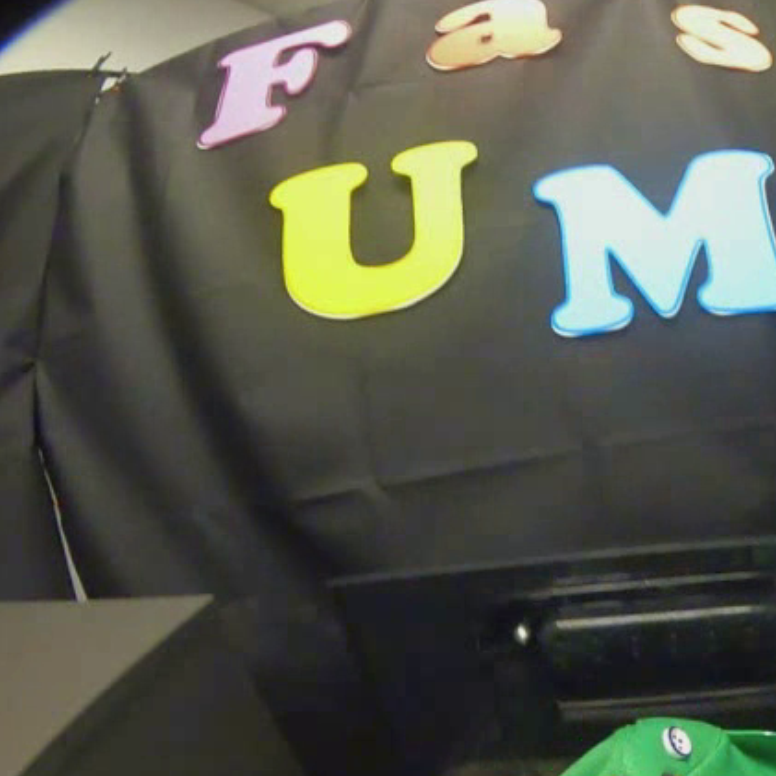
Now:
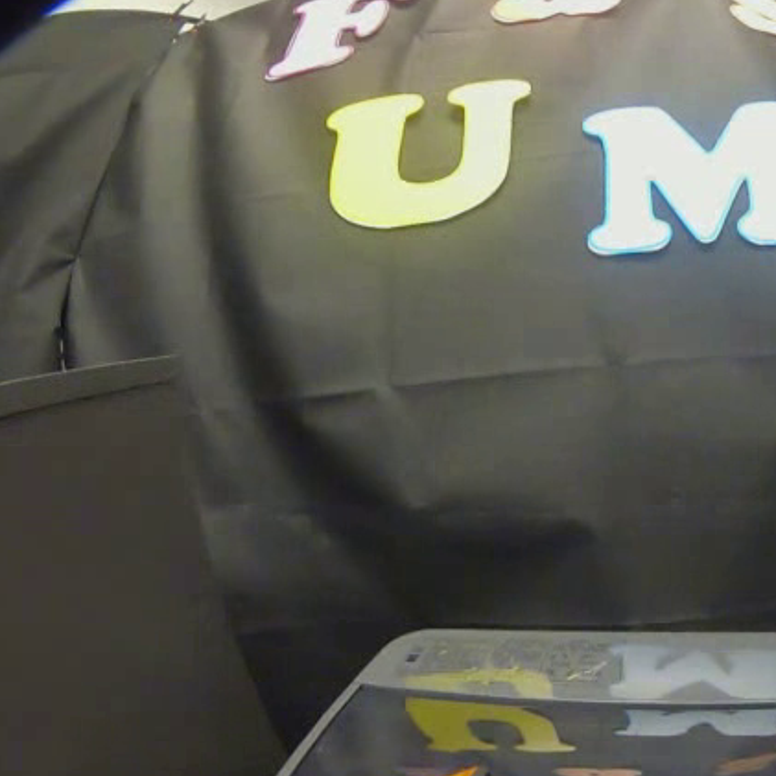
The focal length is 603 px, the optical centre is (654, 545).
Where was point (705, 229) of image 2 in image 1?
[666, 302]
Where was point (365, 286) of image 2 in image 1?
[337, 382]
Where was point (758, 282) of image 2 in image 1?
[722, 354]
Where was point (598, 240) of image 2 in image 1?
[561, 321]
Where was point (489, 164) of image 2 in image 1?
[443, 241]
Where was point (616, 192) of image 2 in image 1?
[575, 266]
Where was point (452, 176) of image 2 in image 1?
[407, 256]
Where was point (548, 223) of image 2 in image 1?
[510, 304]
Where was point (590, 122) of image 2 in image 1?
[542, 186]
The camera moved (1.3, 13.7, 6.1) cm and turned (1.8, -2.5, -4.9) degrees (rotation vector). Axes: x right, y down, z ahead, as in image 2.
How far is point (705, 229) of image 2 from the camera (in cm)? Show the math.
Match in image 1: (666, 302)
Lens distortion: too large to triangulate
Depth ≈ 70.2 cm
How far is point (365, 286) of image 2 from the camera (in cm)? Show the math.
Match in image 1: (337, 382)
Lens distortion: too large to triangulate
Depth ≈ 67.8 cm
